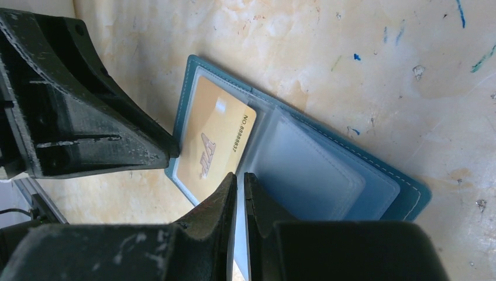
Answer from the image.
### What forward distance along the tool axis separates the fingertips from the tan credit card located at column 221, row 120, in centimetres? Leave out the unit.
3.4

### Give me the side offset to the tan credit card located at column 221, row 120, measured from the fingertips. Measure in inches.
left: 0.5

